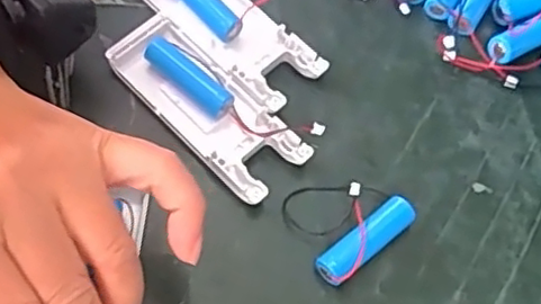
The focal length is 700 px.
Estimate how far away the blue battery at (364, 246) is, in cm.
31.0
